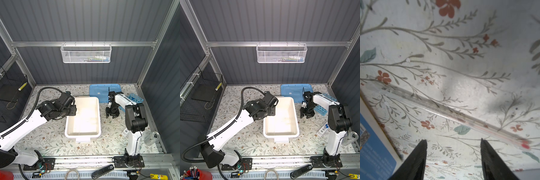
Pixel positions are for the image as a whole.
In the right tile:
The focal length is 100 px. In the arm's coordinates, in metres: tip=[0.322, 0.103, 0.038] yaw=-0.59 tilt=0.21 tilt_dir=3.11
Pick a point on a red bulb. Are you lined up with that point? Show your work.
Red bulb: at (525, 146)
Where the gripper would land: (457, 117)
Error right in the image ≈ 0.087 m
Error up in the image ≈ -0.033 m
Image right, in the arm's axes = (cos(yaw), sin(yaw)) = (cos(-0.59), sin(-0.59)) = (0.831, -0.556)
Image up, in the arm's axes = (-sin(yaw), cos(yaw)) = (0.556, 0.831)
Move = error right · image right + error up · image up = 0.087 · (0.831, -0.556) + (-0.033) · (0.556, 0.831) = (0.054, -0.076) m
Goal = tip + move = (0.322, 0.103) + (0.054, -0.076) = (0.376, 0.027) m
Length of the move = √(0.054² + (-0.076)²) = 0.093 m
Lined up (within 0.02 m)? 0.093 ≥ 0.02, so no
